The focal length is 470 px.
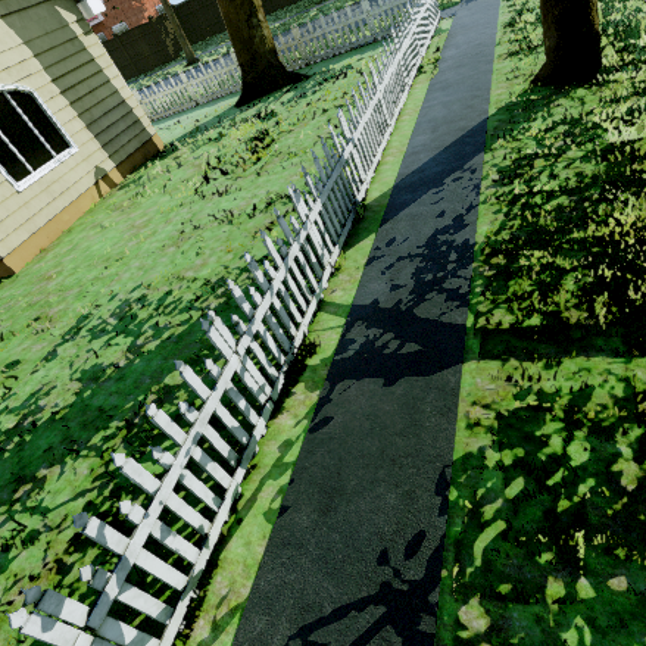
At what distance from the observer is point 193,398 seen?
15.7ft

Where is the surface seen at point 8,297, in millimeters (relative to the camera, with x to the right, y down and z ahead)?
(-5602, -395, 9219)

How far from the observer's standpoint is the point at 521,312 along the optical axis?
3938mm

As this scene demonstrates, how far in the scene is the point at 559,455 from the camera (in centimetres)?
285

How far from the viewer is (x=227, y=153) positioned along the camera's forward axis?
10.8m

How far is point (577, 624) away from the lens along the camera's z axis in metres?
2.15

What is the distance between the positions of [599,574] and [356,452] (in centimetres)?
177

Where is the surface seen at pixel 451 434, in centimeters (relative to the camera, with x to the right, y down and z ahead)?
(94, 82, 328)

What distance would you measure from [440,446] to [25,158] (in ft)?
36.3

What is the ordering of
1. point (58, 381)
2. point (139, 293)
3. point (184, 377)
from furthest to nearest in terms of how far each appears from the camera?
1. point (139, 293)
2. point (58, 381)
3. point (184, 377)

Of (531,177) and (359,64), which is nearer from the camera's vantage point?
(531,177)

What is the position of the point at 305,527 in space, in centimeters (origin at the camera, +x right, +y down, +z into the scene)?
(-11, 143, 321)

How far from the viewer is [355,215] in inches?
254

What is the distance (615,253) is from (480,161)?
2781 mm

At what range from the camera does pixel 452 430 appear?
3.30 metres

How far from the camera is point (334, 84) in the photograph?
1228 cm

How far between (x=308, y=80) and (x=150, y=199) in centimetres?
632

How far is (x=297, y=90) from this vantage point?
1333 cm

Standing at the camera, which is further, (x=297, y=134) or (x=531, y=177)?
(x=297, y=134)

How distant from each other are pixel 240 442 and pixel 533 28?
10.7m

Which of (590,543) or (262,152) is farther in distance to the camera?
(262,152)

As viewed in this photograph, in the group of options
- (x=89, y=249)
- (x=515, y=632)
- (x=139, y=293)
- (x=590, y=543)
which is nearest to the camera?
(x=515, y=632)

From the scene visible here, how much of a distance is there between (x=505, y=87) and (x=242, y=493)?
7.80 m
